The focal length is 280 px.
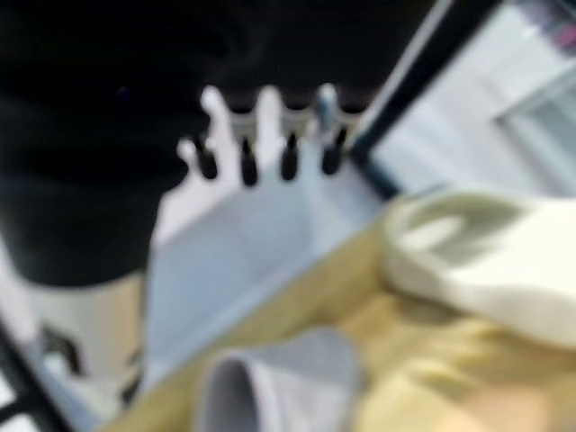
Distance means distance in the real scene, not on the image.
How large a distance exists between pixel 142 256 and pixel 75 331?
3.7 cm

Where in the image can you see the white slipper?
[486,262]

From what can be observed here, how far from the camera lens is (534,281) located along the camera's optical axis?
15.1cm

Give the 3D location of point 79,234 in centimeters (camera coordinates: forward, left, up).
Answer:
(7.7, 5.3, -0.1)

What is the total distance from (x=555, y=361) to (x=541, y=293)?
3.8cm

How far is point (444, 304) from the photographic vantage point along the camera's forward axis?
20.2cm

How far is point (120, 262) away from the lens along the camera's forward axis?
0.291 ft

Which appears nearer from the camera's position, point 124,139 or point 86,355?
point 124,139

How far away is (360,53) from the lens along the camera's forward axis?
69 mm

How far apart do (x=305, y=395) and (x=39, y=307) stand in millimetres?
128

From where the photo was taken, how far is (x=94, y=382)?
0.114 metres

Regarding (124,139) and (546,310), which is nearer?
(124,139)

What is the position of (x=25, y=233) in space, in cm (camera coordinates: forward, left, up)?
(7.5, 6.5, -0.1)

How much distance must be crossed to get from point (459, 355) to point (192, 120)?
19.0 cm

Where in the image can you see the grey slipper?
(269, 386)

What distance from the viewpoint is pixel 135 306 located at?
107 mm

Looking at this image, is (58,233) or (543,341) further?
(543,341)

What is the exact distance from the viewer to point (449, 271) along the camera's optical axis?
186 mm

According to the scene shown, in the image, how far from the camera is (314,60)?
0.228 ft
